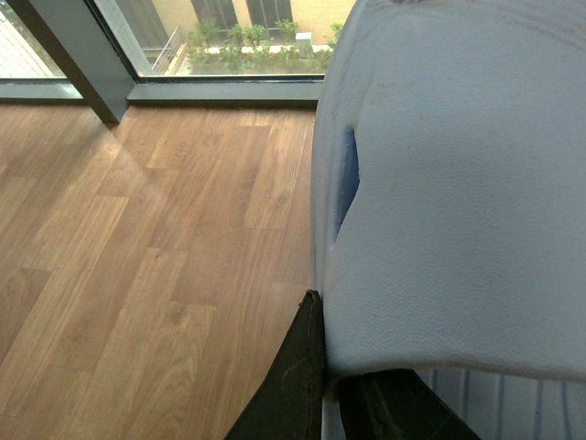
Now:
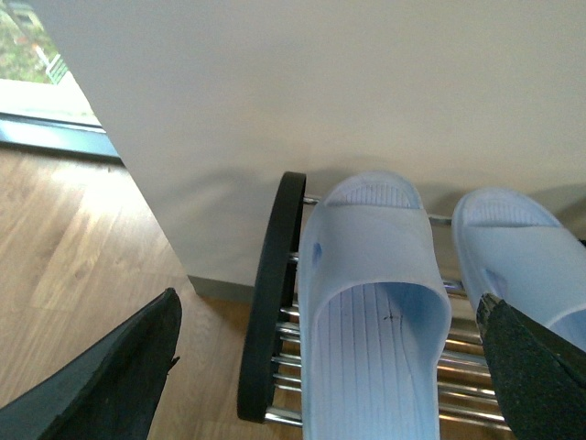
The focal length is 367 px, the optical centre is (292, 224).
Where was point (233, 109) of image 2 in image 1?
out of view
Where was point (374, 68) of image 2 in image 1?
out of view
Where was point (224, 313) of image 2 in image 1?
hidden
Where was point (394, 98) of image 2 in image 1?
out of view
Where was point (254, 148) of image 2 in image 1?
out of view
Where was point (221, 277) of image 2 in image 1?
hidden
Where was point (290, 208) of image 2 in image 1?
out of view
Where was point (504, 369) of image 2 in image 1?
on the gripper
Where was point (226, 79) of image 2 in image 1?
out of view
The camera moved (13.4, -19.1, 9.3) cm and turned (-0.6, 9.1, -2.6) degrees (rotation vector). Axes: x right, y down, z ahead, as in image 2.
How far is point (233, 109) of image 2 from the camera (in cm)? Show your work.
Match in image 1: out of view, so can't triangulate
Depth by eye ≈ 29.8 cm
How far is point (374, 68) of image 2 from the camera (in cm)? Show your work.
Match in image 1: out of view, so can't triangulate
Depth by eye ≈ 25.1 cm
